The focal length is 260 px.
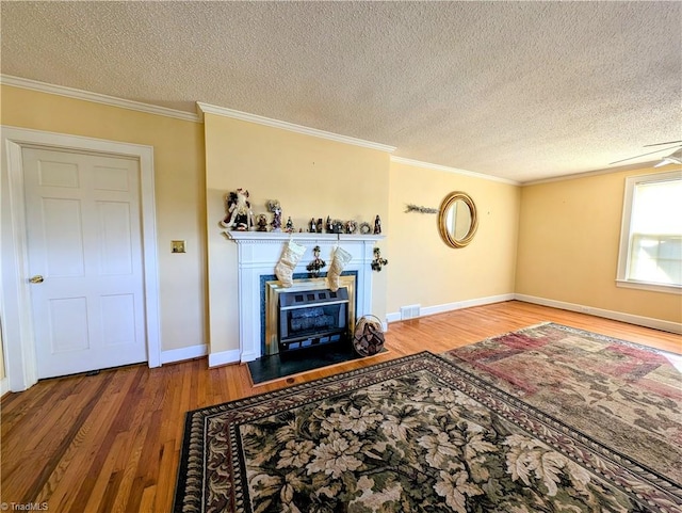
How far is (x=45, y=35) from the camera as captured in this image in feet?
5.03

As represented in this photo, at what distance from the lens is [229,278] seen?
2559 millimetres

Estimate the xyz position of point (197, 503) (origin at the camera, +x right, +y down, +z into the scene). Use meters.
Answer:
(-0.68, 1.18, 1.22)

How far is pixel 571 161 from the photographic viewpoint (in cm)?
373

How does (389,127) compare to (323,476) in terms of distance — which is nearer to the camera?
(323,476)

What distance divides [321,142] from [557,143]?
283 centimetres

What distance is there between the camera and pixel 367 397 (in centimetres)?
203

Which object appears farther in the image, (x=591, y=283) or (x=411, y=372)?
(x=591, y=283)

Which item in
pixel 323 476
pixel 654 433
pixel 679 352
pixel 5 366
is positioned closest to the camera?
pixel 323 476

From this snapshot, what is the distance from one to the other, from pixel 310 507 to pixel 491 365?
215 centimetres

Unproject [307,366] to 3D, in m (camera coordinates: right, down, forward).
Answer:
(-0.33, 1.08, 2.52)

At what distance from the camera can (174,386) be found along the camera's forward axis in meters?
2.17

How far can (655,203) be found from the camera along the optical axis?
3760 mm

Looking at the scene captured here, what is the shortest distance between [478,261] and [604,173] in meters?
2.32

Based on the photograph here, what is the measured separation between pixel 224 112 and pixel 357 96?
126 cm

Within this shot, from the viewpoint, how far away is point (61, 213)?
2180 millimetres

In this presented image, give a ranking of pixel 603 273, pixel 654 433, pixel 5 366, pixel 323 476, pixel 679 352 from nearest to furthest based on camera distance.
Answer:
1. pixel 323 476
2. pixel 654 433
3. pixel 5 366
4. pixel 679 352
5. pixel 603 273

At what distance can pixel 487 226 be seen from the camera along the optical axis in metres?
4.85

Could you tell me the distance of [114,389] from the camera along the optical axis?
210 cm

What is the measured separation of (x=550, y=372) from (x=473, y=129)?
2.56 metres

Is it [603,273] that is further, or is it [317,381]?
[603,273]

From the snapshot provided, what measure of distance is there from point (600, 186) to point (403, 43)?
4.74 meters

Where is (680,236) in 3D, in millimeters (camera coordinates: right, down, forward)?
(4696, -280, 3543)
